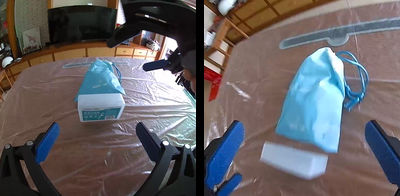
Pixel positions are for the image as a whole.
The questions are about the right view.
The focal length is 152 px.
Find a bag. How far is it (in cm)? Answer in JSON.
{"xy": [315, 101], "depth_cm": 18.9}
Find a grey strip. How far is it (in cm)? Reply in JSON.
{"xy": [342, 33], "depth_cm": 27.6}
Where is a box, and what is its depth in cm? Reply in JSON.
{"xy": [294, 160], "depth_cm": 17.1}
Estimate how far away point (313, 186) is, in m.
0.189
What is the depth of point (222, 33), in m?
1.524
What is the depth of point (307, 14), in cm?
158.9
